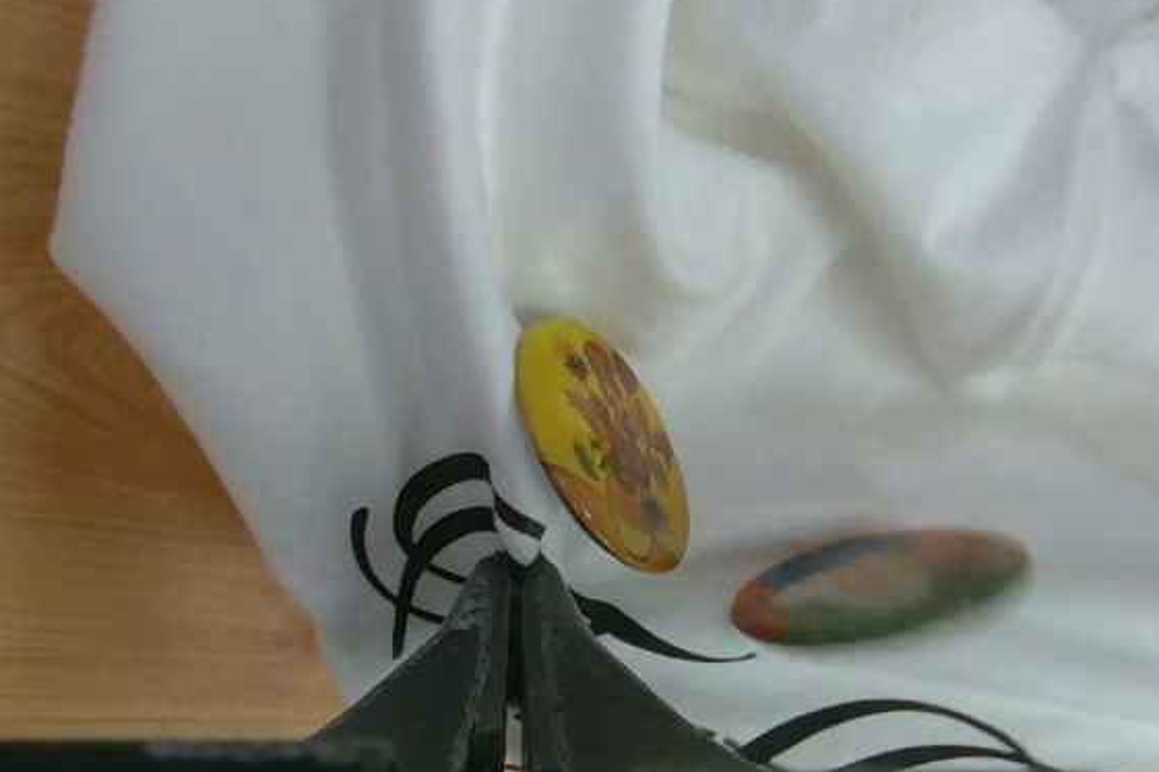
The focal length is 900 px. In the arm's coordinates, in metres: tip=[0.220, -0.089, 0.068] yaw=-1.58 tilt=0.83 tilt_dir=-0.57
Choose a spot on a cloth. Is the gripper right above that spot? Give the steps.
Cloth: pixel (876, 186)
Where the gripper would land: (382, 500)
Error right in the image ≈ 0.123 m
Error up in the image ≈ 0.074 m
Image right, in the arm's axes = (cos(yaw), sin(yaw)) = (cos(-1.58), sin(-1.58)) = (-0.009, -1.000)
Image up, in the arm's axes = (-sin(yaw), cos(yaw)) = (1.000, -0.009)
Move = error right × image right + error up × image up = 0.123 × (-0.009, -1.000) + 0.074 × (1.000, -0.009) = (0.073, -0.124) m
New position = tip + move = (0.220, -0.089) + (0.073, -0.124) = (0.293, -0.213) m
Length of the move = √(0.073² + (-0.124)²) = 0.144 m
Lined up (within 0.02 m)? 0.144 ≥ 0.02, so no
